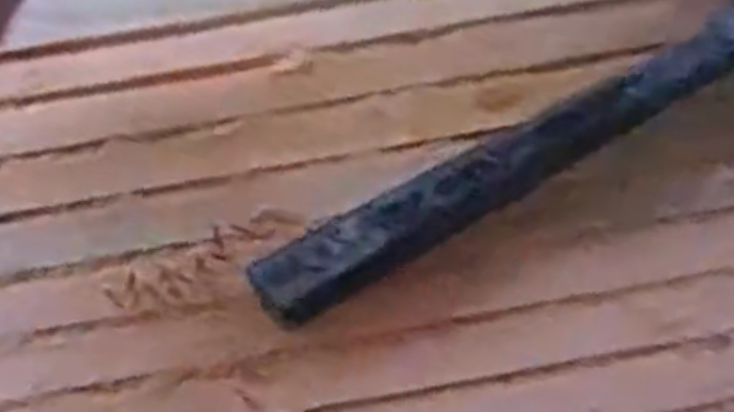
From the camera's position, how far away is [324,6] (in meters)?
0.57

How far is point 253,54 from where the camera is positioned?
22.06 inches

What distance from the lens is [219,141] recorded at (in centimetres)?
54.3

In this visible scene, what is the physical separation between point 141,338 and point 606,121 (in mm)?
251

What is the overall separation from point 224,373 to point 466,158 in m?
0.15

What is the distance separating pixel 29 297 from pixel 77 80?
11.9cm

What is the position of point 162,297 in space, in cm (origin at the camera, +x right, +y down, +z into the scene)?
(-9.9, 4.4, 50.2)

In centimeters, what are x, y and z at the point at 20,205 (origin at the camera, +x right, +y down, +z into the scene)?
(-17.6, 0.0, 52.3)

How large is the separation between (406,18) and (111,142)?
170mm

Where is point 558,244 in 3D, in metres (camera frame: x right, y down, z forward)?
(0.092, 0.019, 0.511)

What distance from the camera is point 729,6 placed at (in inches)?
21.81

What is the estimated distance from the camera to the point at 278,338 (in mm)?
494

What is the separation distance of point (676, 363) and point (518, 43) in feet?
0.61

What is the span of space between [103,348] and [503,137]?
0.22 meters

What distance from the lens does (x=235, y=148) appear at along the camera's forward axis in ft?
1.78

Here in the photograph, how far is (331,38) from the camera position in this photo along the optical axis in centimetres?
56.3

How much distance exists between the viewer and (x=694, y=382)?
0.50 meters

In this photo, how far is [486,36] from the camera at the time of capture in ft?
1.86
